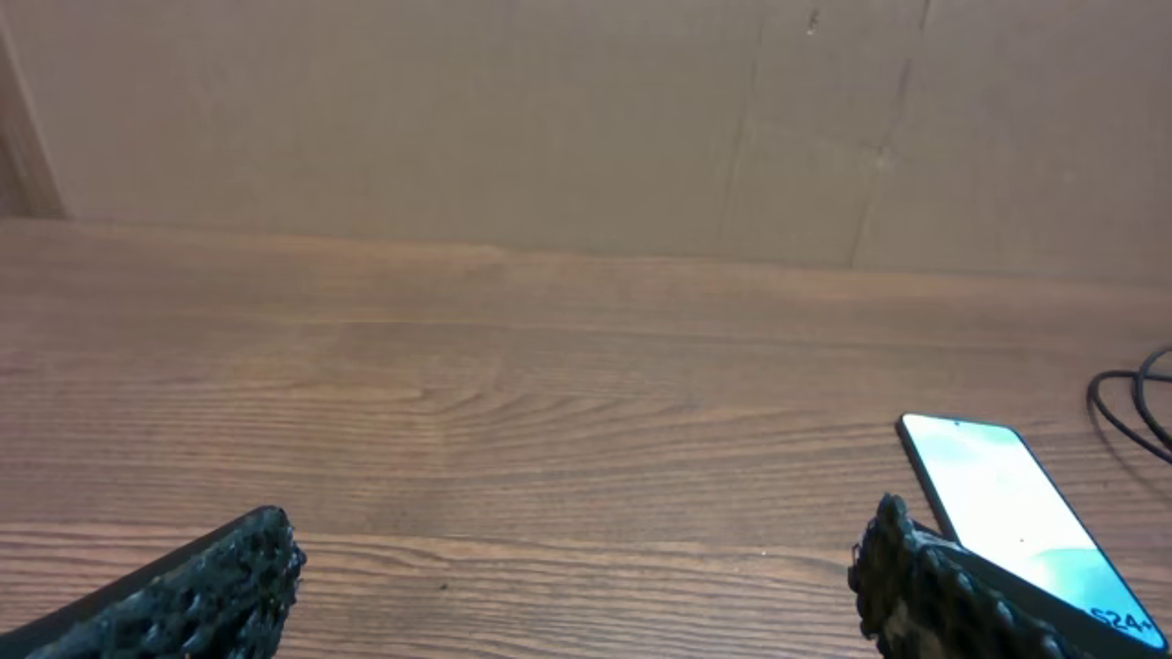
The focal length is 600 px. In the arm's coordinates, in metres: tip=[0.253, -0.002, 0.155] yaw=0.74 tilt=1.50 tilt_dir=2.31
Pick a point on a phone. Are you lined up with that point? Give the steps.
Phone: at (1002, 511)
Spot straight below the gripper: below the picture
Gap right in the picture ≈ 0.244 m
Gap up in the picture ≈ 0.168 m
Picture right, in the arm's axes = (cos(yaw), sin(yaw)) = (cos(0.74), sin(0.74)) = (0.738, 0.674)
Picture up, in the arm's axes = (-sin(yaw), cos(yaw)) = (-0.674, 0.738)
Move = gap right × picture right + gap up × picture up = 0.244 × (0.738, 0.674) + 0.168 × (-0.674, 0.738) = (0.067, 0.288) m
New position = tip + move = (0.253, -0.002) + (0.067, 0.288) = (0.320, 0.286) m
Length of the move = √(0.067² + 0.288²) = 0.296 m
Lined up (within 0.02 m)? 0.296 ≥ 0.02, so no
